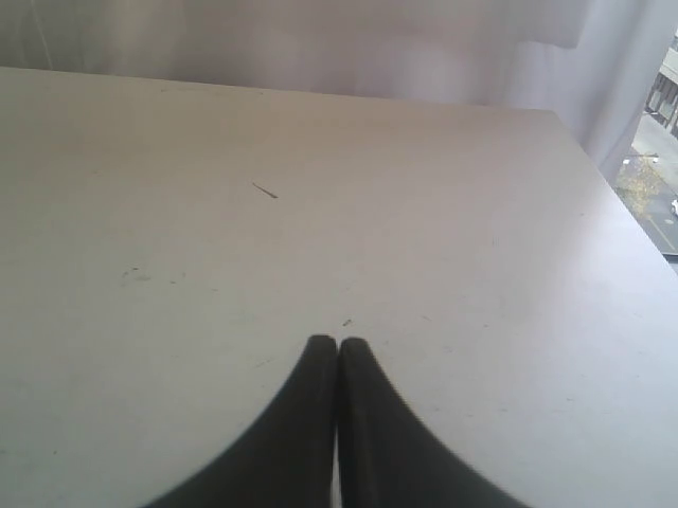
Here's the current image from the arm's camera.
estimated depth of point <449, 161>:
535 mm
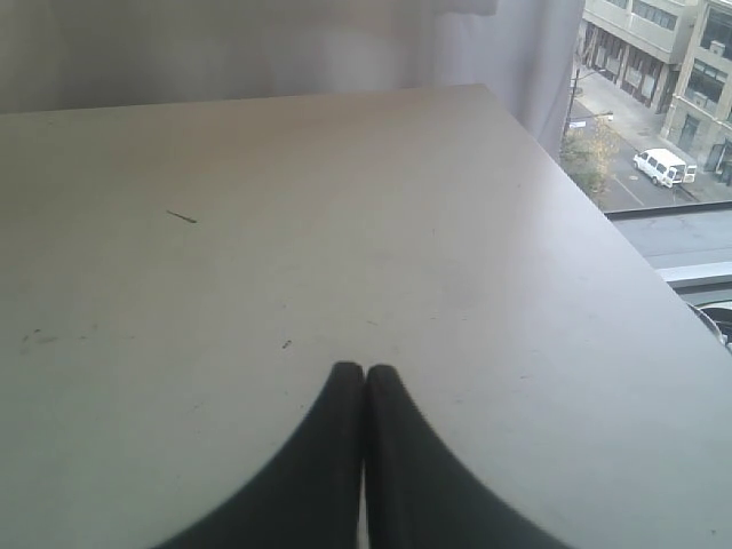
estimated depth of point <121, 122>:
626 mm
